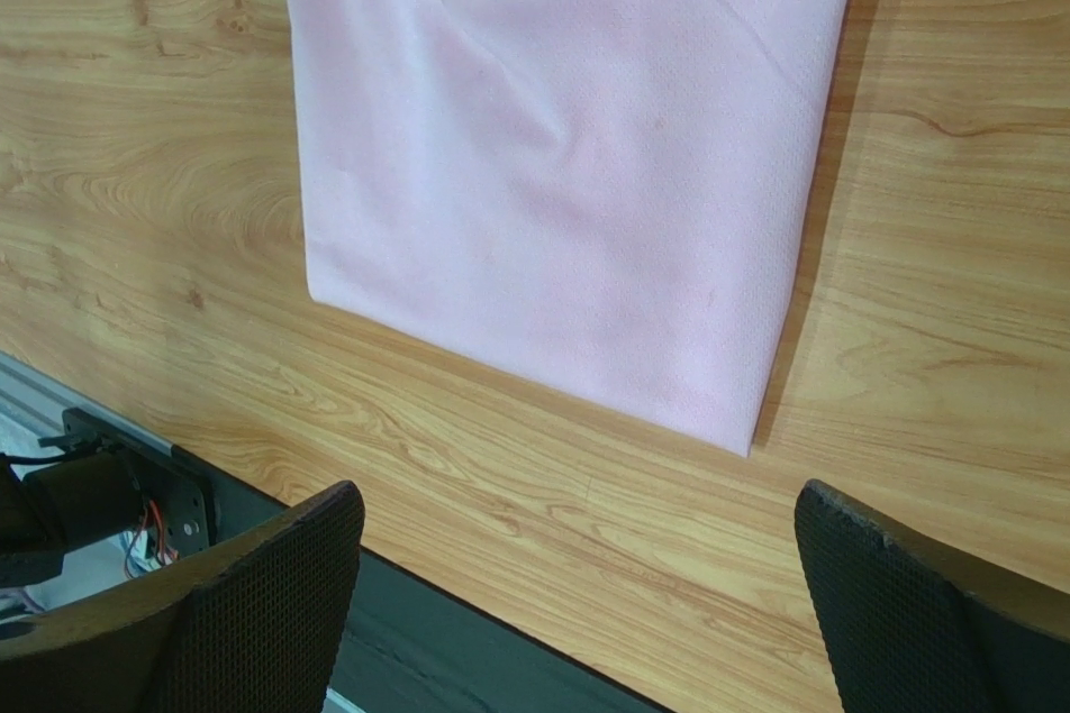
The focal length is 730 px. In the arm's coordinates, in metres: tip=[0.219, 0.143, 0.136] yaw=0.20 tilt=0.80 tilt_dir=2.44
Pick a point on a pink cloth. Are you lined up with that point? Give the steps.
Pink cloth: at (558, 138)
Where the gripper would land if it went straight down: (781, 358)
Error right in the picture ≈ -0.091 m
Error up in the picture ≈ 0.076 m
Picture right, in the arm's axes = (cos(yaw), sin(yaw)) = (cos(0.20), sin(0.20)) = (0.980, 0.199)
Picture up, in the arm's axes = (-sin(yaw), cos(yaw)) = (-0.199, 0.980)
Move = error right · picture right + error up · picture up = -0.091 · (0.980, 0.199) + 0.076 · (-0.199, 0.980) = (-0.104, 0.056) m
Target = tip + move = (0.219, 0.143) + (-0.104, 0.056) = (0.115, 0.199) m
Distance to move = √((-0.104)² + 0.056²) = 0.118 m
Lined up (within 0.02 m)? 0.118 ≥ 0.02, so no
